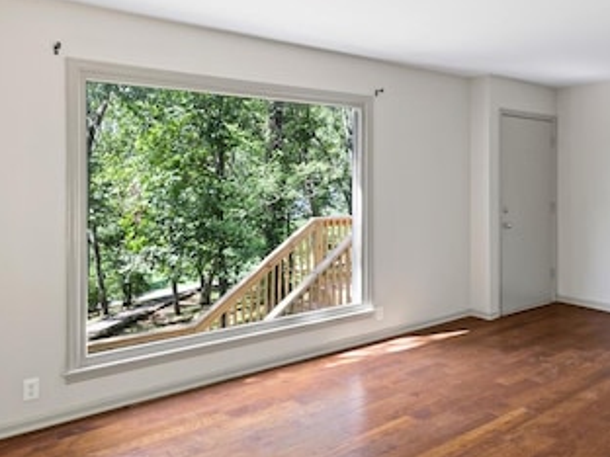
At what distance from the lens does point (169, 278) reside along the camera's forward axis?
21.4 feet

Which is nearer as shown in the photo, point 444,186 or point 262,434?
point 262,434

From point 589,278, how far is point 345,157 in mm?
2960

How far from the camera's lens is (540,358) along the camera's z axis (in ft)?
12.9

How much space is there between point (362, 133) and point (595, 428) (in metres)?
2.76

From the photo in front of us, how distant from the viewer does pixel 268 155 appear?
677cm

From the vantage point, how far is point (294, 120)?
6873 mm

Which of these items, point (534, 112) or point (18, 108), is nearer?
point (18, 108)

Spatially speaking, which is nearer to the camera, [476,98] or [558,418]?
[558,418]

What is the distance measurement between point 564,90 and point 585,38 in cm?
211

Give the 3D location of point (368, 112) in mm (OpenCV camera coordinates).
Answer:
(555, -992, 4440)

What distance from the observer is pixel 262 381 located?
3.87 meters

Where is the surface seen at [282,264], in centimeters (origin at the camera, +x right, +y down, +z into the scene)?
(-18, 34, 539)

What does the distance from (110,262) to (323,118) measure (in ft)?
9.67

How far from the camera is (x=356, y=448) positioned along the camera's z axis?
2.84m

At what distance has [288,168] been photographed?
6.76m

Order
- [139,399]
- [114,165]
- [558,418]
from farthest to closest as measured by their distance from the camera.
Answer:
[114,165]
[139,399]
[558,418]

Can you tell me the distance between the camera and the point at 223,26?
11.8 ft

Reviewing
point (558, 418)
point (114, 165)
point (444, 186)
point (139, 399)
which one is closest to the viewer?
point (558, 418)

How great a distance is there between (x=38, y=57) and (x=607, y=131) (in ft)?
16.0

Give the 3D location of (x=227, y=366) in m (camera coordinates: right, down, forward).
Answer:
(-0.50, 0.94, 3.94)

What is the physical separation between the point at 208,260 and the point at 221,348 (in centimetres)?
282

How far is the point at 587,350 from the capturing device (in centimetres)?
403
